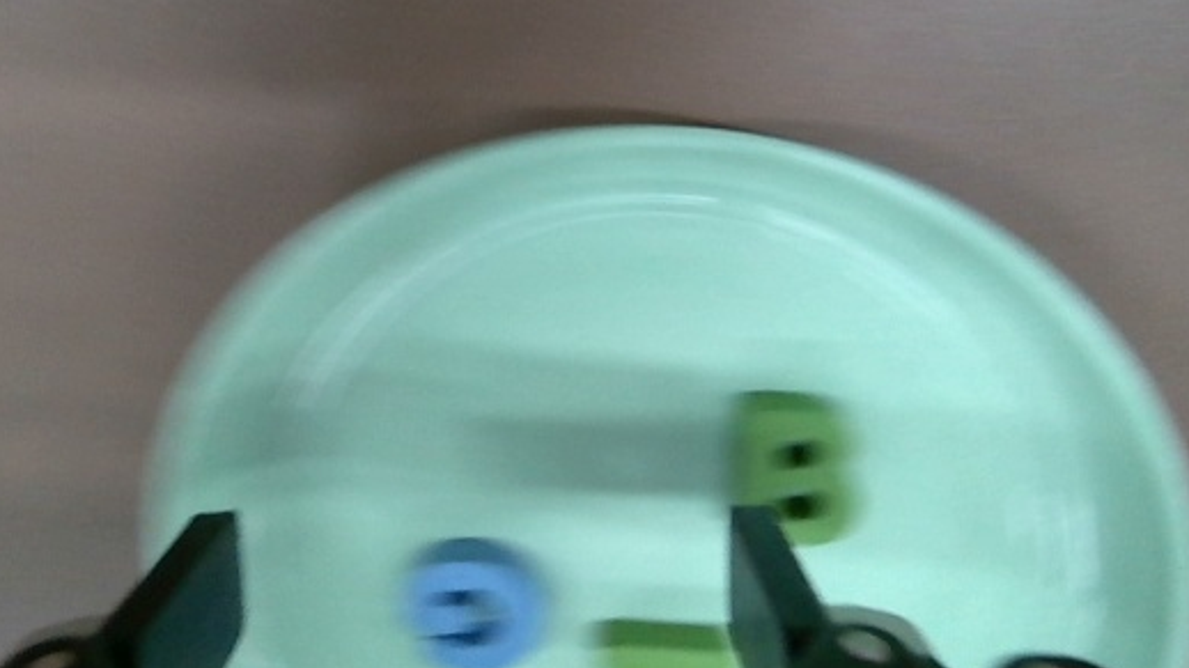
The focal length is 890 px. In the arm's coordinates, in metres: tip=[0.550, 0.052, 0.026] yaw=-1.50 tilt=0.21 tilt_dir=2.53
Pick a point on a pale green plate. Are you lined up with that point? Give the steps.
Pale green plate: pixel (508, 350)
Where the gripper would land: (506, 455)
Gap right in the picture ≈ 0.002 m
Gap up in the picture ≈ 0.024 m
Picture right, in the arm's axes = (cos(yaw), sin(yaw)) = (cos(-1.50), sin(-1.50)) = (0.071, -0.997)
Picture up, in the arm's axes = (-sin(yaw), cos(yaw)) = (0.997, 0.071)
Move = gap right × picture right + gap up × picture up = 0.002 × (0.071, -0.997) + 0.024 × (0.997, 0.071) = (0.024, 0.000) m
Goal = tip + move = (0.550, 0.052) + (0.024, 0.000) = (0.574, 0.052) m
Distance to move = √(0.024² + 0.000²) = 0.024 m
Lined up (within 0.02 m)? 0.024 ≥ 0.02, so no
